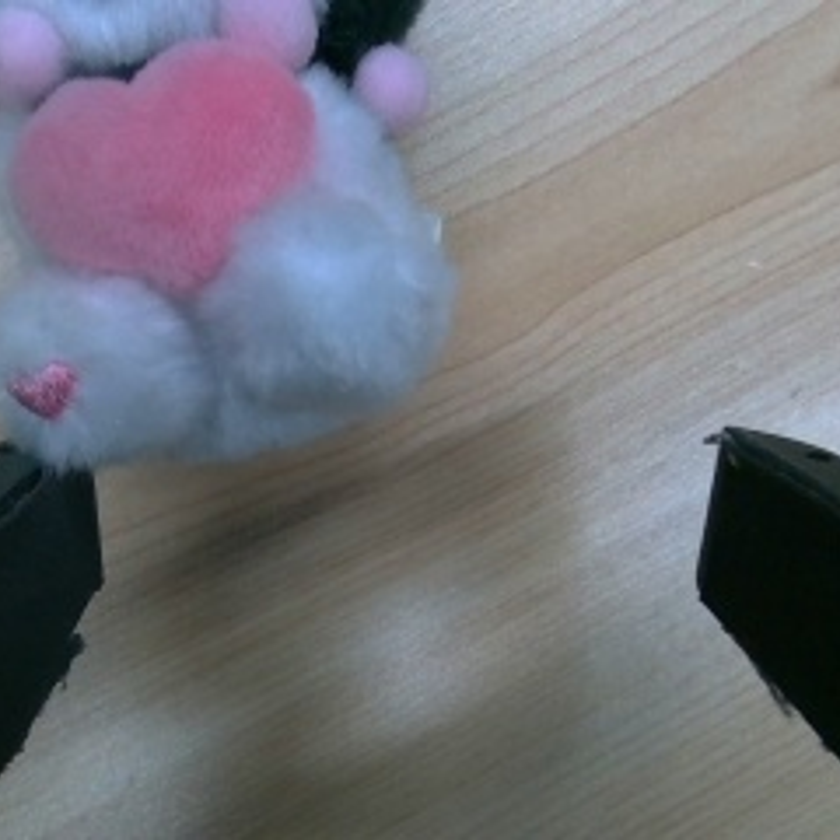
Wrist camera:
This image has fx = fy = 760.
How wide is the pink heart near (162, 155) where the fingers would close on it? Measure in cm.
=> 2.8 centimeters or so.
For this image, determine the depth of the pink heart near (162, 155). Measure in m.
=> 0.073 meters or so.
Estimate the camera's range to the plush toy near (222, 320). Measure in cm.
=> Estimated at 7.7 centimeters.
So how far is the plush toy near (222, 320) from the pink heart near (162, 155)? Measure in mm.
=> That's roughly 17 millimeters.
